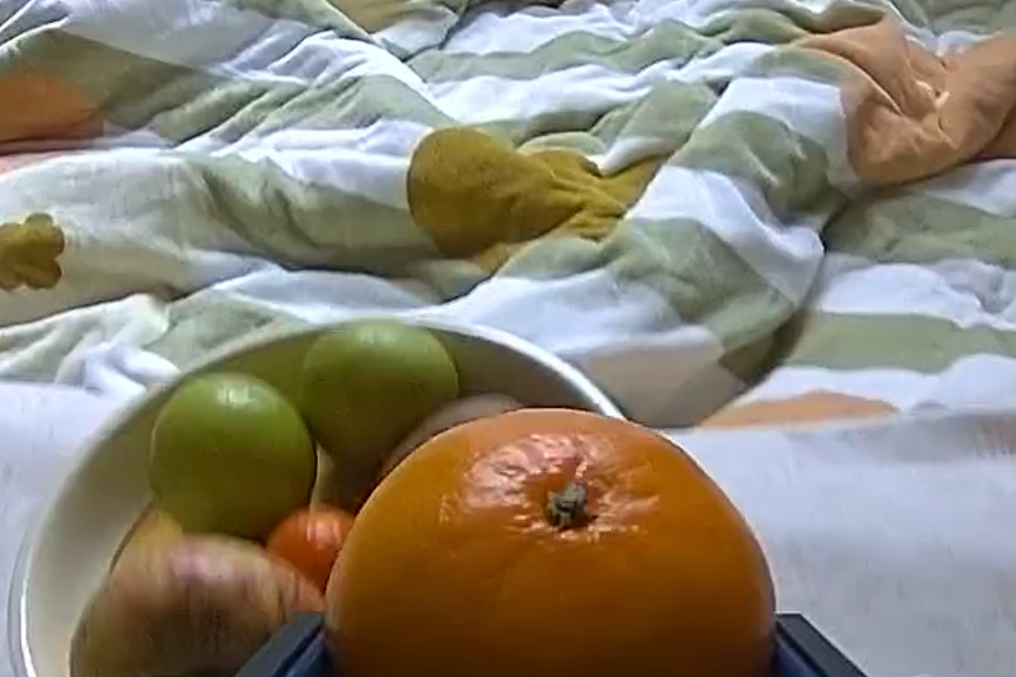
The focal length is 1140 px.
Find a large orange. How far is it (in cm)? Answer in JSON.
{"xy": [546, 595], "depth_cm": 11.3}
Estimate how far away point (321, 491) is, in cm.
34.7
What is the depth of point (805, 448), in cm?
38.7
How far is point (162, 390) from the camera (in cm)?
37.0
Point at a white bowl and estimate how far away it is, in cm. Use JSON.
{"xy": [97, 505], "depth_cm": 34.9}
